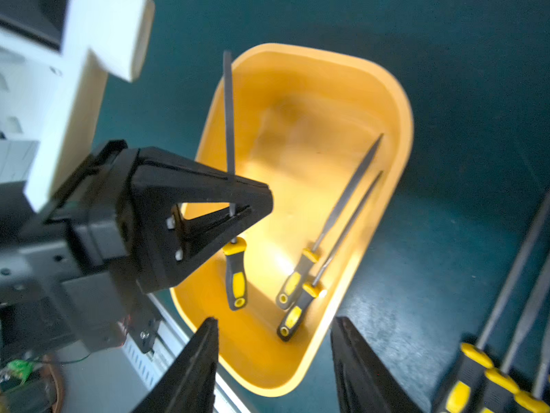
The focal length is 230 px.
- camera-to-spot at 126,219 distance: 8.7cm
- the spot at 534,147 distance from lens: 16.3cm
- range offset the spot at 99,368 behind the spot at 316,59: 24.6cm
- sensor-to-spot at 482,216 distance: 17.3cm
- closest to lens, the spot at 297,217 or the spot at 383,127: The spot at 383,127
